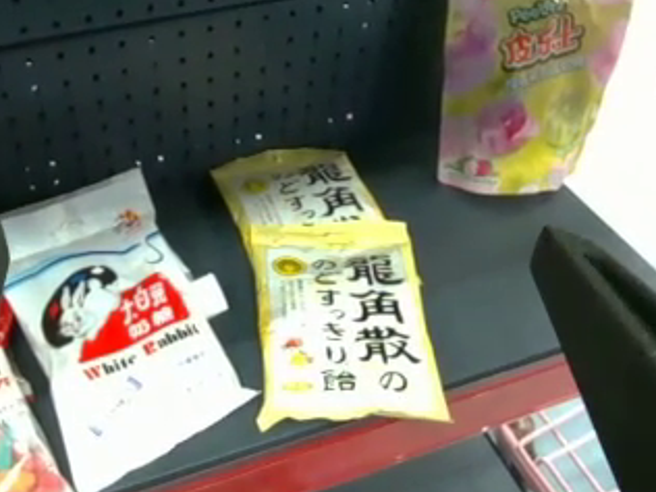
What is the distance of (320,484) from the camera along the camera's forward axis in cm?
49.2

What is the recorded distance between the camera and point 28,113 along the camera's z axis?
524 mm

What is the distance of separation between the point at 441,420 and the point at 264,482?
129 millimetres

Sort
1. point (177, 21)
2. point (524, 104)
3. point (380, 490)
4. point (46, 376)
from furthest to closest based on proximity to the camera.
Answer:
point (380, 490)
point (524, 104)
point (177, 21)
point (46, 376)

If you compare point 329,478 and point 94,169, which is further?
point 94,169

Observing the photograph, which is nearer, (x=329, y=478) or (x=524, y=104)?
(x=329, y=478)

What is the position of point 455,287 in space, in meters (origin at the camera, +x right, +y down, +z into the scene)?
(0.104, 0.036, 0.594)

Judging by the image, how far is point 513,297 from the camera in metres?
0.596

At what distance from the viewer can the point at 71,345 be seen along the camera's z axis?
45.0 centimetres

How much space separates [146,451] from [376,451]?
0.541ft

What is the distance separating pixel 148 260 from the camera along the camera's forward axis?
0.505m

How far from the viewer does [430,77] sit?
0.690 metres

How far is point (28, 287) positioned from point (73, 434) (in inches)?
4.57

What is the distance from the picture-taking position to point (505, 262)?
0.625 meters

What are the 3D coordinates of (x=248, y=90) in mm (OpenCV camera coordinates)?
(-72, -137, 608)

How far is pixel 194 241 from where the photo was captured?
58.4cm

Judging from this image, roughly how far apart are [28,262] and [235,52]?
0.803ft

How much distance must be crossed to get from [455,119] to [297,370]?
0.968ft

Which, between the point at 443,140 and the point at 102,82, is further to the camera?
the point at 443,140

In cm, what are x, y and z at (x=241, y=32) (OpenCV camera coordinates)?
(-7.2, -17.6, 56.8)

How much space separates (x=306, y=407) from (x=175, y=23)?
12.29 inches

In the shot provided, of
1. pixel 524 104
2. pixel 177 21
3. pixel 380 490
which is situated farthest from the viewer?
pixel 380 490

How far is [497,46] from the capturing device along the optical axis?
2.027 ft
